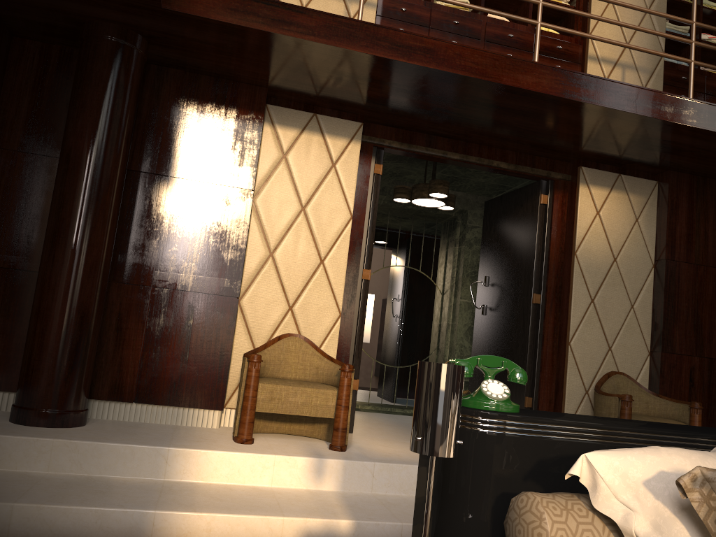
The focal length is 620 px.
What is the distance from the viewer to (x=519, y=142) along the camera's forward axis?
13.0 ft

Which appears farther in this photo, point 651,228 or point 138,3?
point 651,228

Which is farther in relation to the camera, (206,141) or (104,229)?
(206,141)

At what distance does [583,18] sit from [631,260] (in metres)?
1.73

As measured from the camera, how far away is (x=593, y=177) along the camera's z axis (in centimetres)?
412

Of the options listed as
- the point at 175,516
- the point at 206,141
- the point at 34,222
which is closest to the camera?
the point at 175,516

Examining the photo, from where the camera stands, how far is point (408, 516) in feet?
8.13

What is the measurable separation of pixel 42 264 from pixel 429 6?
2.82 m

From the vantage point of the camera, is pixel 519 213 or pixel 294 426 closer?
pixel 294 426

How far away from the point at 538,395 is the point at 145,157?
9.20 ft

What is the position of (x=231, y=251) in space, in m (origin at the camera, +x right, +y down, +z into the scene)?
(-0.70, -0.09, 3.41)

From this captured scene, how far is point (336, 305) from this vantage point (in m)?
3.62

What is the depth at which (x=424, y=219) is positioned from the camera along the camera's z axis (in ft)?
19.2

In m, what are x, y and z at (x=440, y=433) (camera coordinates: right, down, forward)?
(0.16, 0.32, 1.20)

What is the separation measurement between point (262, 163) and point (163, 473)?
179cm

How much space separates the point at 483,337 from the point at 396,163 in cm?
155

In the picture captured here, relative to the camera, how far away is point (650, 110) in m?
3.39

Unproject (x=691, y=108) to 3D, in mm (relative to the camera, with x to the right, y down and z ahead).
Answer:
(1857, -894, 3455)

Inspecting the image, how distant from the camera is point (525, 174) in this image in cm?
415

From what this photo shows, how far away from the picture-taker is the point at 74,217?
2886mm

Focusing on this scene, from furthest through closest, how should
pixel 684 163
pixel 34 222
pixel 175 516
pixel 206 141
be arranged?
pixel 684 163
pixel 206 141
pixel 34 222
pixel 175 516

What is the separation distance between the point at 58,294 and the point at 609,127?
3.06 meters

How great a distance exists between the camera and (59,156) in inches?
118
